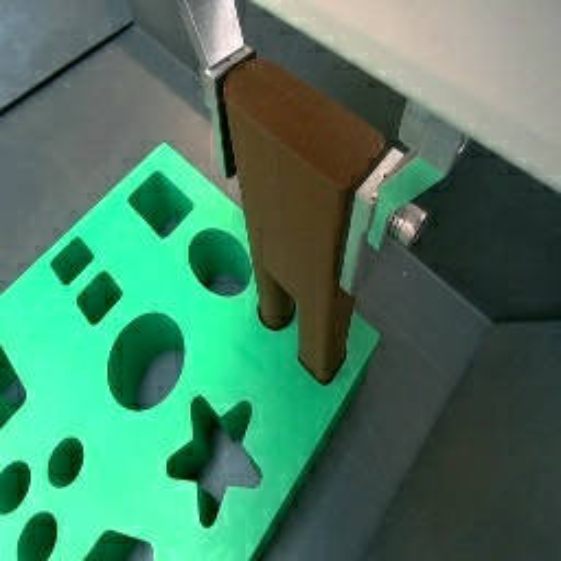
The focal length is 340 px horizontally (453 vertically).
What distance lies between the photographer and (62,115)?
0.43 m

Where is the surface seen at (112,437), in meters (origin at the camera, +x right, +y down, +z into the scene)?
(-0.101, 0.074, 0.213)

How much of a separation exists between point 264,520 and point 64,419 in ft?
0.45

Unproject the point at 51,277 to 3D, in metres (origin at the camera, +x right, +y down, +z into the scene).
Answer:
(-0.174, -0.002, 0.266)

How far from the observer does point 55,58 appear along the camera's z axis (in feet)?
1.51

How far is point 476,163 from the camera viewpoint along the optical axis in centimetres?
23.9

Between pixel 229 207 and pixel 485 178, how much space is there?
19.3cm

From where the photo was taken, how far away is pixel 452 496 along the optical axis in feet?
0.67

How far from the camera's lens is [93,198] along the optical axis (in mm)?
370

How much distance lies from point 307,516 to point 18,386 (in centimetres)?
24.6

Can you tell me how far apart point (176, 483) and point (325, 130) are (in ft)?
0.56

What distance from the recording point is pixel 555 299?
0.24 metres

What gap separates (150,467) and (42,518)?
0.07 metres

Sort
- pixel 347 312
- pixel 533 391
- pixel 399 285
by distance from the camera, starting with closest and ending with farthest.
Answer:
pixel 347 312, pixel 533 391, pixel 399 285

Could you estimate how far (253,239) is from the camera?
180 millimetres

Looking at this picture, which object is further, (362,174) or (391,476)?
(391,476)

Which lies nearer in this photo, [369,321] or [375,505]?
[375,505]

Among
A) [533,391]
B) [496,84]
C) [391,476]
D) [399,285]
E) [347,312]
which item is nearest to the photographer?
[496,84]

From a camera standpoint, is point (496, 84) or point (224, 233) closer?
point (496, 84)

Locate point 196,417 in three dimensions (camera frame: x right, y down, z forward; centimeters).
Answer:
(-5.2, 6.9, 22.8)

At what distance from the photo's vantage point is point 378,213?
0.357 ft

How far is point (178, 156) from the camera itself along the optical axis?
1.018ft

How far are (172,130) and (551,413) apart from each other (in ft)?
1.32
